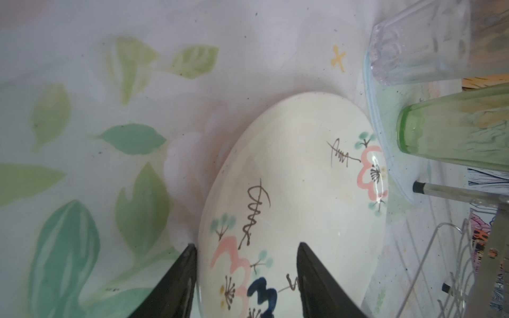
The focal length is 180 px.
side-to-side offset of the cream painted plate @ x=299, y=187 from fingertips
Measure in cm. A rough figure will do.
4 centimetres to the right, roughly.

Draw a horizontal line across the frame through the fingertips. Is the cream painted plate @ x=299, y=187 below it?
No.

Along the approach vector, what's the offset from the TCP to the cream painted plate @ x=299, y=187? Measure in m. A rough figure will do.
0.06 metres.

